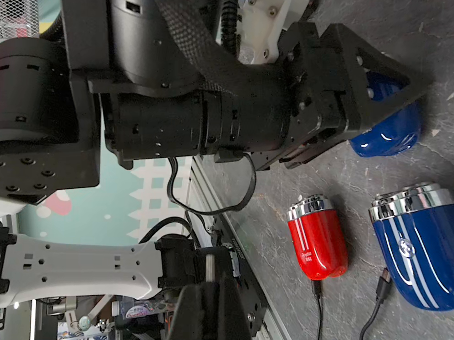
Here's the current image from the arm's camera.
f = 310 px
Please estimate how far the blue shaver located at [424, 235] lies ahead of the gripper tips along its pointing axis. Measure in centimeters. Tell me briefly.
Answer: About 8.3 centimetres along the axis.
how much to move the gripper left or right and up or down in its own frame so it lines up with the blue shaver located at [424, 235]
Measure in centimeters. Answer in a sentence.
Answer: The gripper should go 13.4 centimetres to the right and 4.8 centimetres down.
